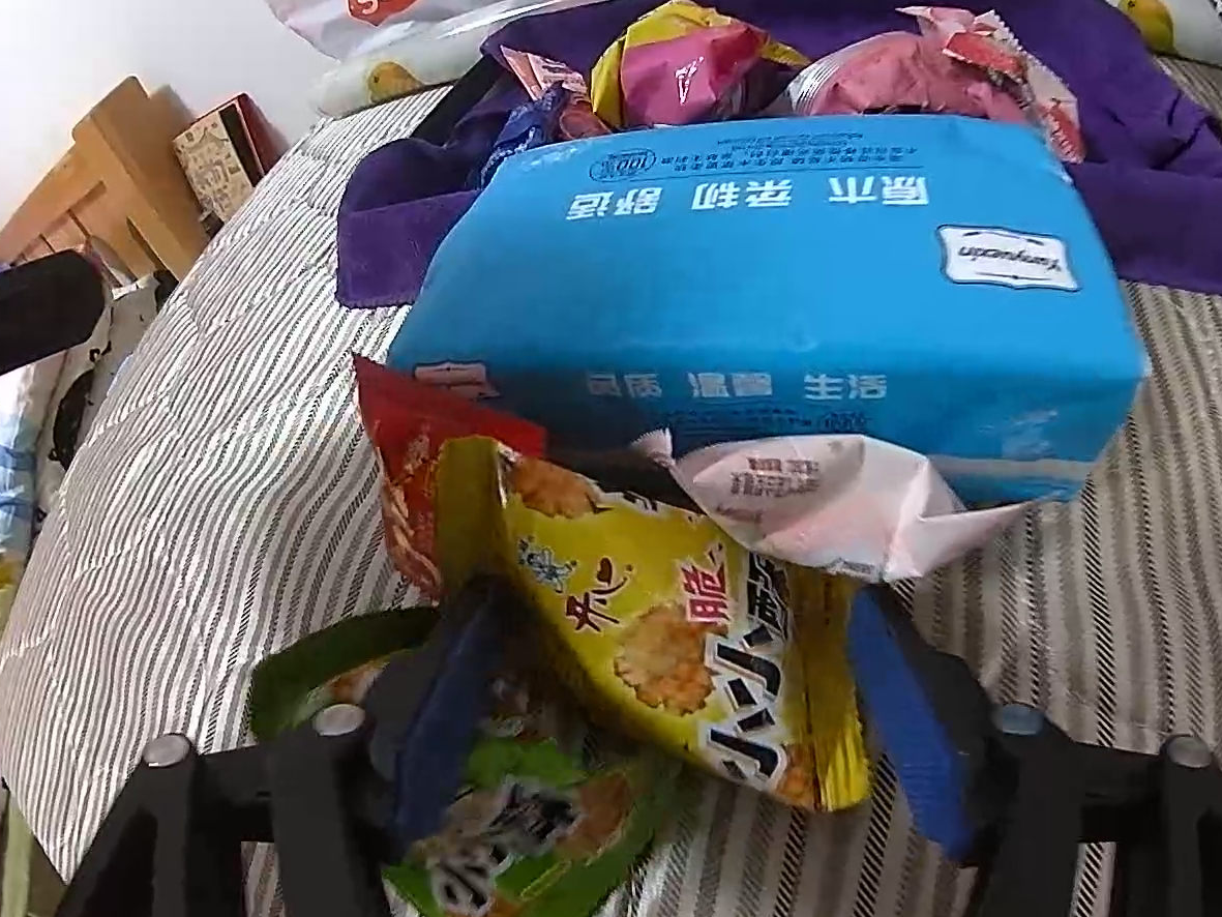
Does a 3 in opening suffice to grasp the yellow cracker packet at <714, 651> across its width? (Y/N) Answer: Y
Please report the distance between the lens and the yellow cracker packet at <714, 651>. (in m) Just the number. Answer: 0.099
